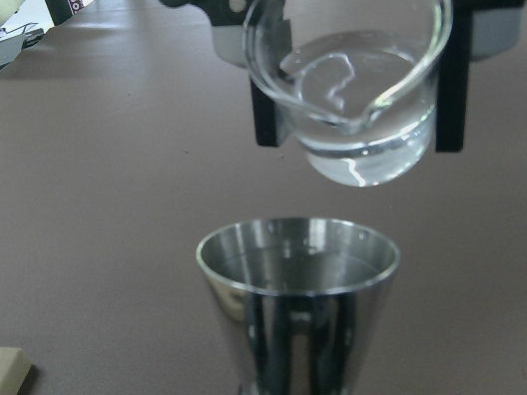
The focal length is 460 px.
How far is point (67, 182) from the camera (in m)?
0.43
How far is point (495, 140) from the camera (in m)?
0.42
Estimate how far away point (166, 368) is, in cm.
26.7
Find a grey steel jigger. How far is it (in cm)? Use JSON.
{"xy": [318, 277], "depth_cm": 13.2}
